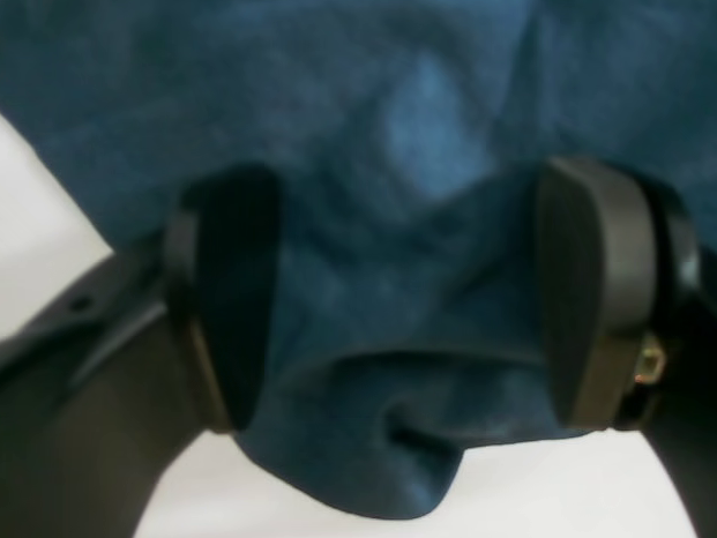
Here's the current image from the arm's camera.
[request] What's the z-distance of the surface at <122, 97> from the camera (cm)? Tell me briefly.
[reply] Close to 13 cm.
[request] What's the z-distance of the surface at <322, 276> from the camera (cm)? Tell me briefly.
[reply] Close to 13 cm.
[request] What's the z-distance of the surface at <20, 473> from the camera (cm)? Tell me briefly.
[reply] Close to 7 cm.
[request] What's the z-distance of the surface at <90, 420> from the camera (cm)? Tell me briefly.
[reply] Close to 8 cm.
[request] What's the z-distance of the surface at <303, 270> from the camera (cm)? Tell me briefly.
[reply] Close to 14 cm.
[request] What's the z-distance of the surface at <365, 8> from the camera (cm)? Tell me briefly.
[reply] Close to 11 cm.
